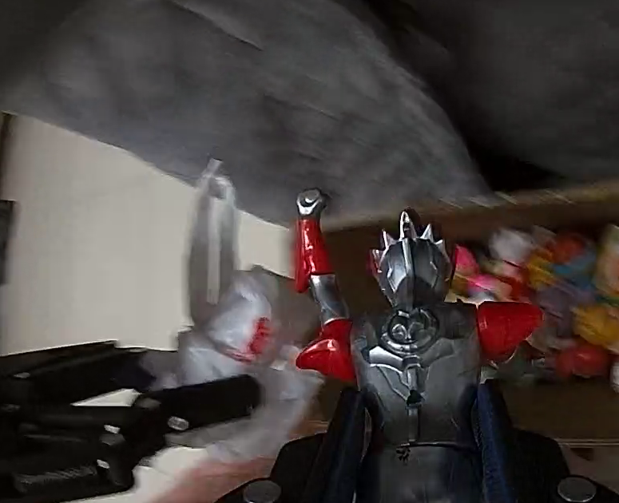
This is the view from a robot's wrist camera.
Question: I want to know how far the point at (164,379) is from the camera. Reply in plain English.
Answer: Estimated at 22.6 cm.

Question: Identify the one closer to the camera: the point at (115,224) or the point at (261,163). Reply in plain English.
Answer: The point at (261,163) is the nearer one.

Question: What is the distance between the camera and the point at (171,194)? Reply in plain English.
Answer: Its depth is about 122.4 cm.

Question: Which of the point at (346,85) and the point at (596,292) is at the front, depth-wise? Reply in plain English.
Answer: the point at (346,85)

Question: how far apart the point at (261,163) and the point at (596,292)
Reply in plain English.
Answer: They're about 37.1 cm apart.

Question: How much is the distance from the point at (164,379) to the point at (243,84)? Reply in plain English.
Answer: 17.1 cm

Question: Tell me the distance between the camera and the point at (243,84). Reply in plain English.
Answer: Looks like 28.2 cm.

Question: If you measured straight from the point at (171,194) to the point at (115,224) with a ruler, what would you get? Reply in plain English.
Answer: About 28.6 cm.

